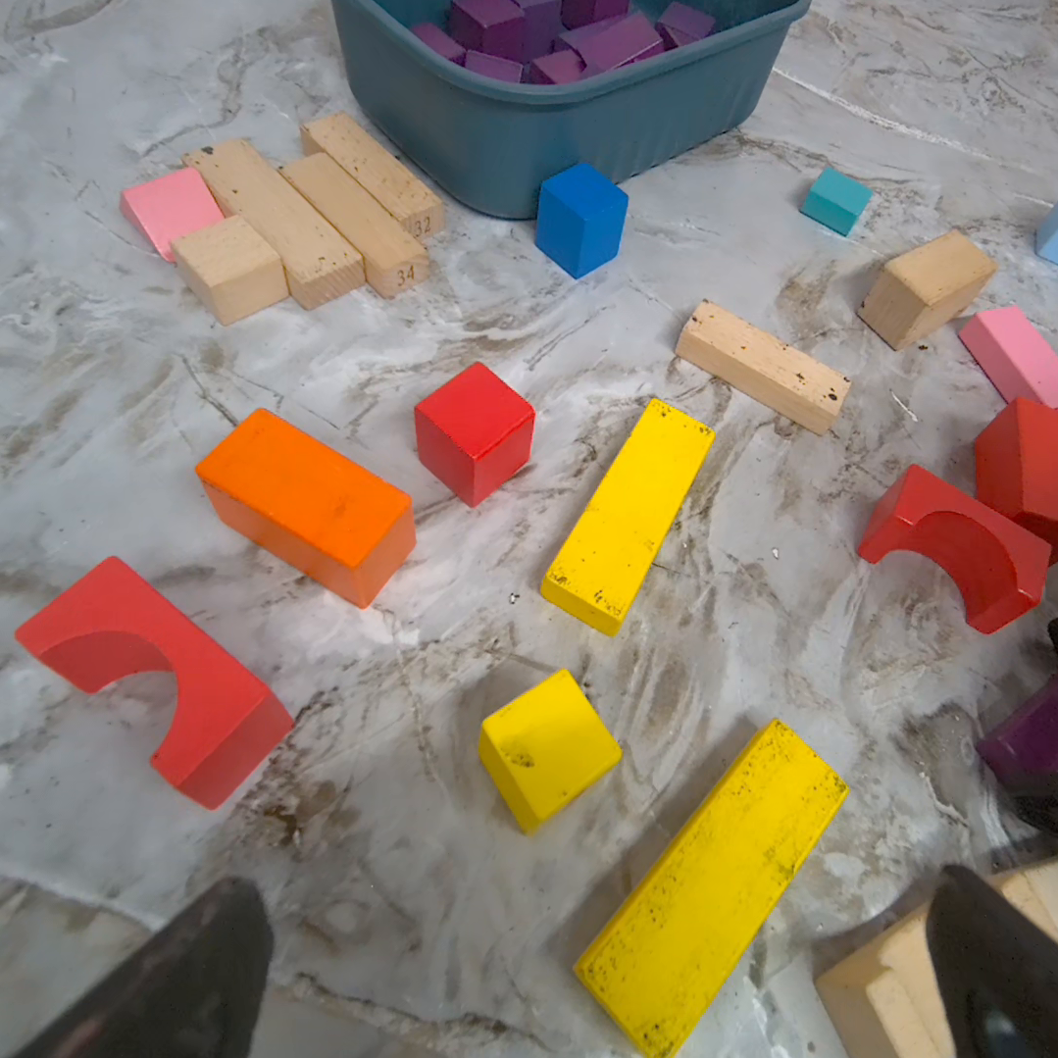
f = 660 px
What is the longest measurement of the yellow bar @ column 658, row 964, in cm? Approximately 8.6 centimetres.
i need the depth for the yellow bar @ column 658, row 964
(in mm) It's about 165 millimetres away.
